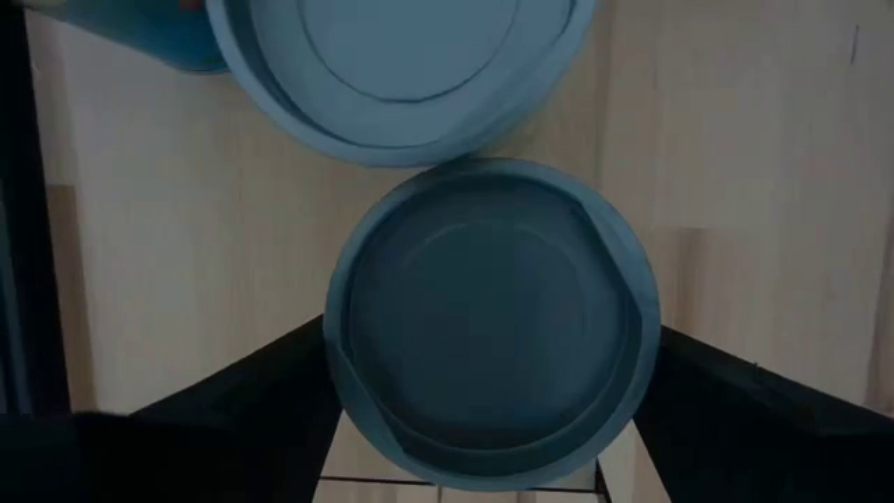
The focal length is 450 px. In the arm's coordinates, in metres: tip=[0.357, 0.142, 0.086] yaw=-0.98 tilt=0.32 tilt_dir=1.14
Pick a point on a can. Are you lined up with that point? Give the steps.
Can: at (488, 322)
Where the gripper would land: (491, 334)
Error right in the image ~ 0.000 m
Error up in the image ~ 0.006 m
Image right, in the arm's axes = (cos(yaw), sin(yaw)) = (cos(-0.98), sin(-0.98)) = (0.557, -0.830)
Image up, in the arm's axes = (-sin(yaw), cos(yaw)) = (0.830, 0.557)
Move = error right * image right + error up * image up = 0.000 * (0.557, -0.830) + 0.006 * (0.830, 0.557) = (0.005, 0.003) m
Target = tip + move = (0.357, 0.142) + (0.005, 0.003) = (0.362, 0.145) m
Distance to move = sqrt(0.005**2 + 0.003**2) = 0.006 m
Lined up (within 0.02 m)? 0.006 < 0.02, so yes
